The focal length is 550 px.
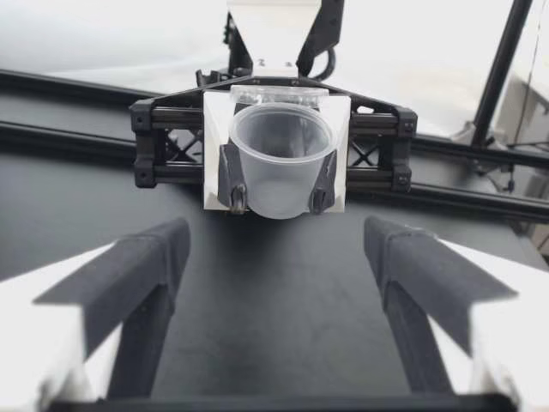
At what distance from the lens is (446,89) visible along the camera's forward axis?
31.87 inches

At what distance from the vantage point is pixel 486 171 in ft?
2.470

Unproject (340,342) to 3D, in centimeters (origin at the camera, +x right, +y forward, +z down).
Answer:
(3.7, 41.2, 10.5)

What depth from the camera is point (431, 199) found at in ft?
2.085

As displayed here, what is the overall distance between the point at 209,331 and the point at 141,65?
590 mm

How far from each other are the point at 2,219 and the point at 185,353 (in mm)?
228

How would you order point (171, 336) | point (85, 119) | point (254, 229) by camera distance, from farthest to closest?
point (85, 119) > point (254, 229) > point (171, 336)

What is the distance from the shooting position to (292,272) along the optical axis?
0.479 m

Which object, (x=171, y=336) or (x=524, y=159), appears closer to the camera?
(x=171, y=336)

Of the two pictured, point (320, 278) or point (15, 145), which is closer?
point (320, 278)

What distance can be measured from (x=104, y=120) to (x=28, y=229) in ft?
0.833

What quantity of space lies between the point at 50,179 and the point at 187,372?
293 mm

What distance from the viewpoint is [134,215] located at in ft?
1.710

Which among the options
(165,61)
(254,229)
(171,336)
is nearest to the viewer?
(171,336)

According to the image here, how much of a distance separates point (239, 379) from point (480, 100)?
0.570m

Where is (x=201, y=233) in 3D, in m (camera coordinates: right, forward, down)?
(-0.084, 0.511, 0.028)

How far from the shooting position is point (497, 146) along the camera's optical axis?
0.785 metres

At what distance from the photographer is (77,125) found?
66.9 centimetres

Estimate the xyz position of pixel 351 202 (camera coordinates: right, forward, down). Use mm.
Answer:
(66, 607, -1)

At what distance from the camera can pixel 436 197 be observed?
0.635 meters

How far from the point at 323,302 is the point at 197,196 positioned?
0.192 m

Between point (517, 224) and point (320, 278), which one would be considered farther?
point (517, 224)

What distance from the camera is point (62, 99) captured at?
735 mm
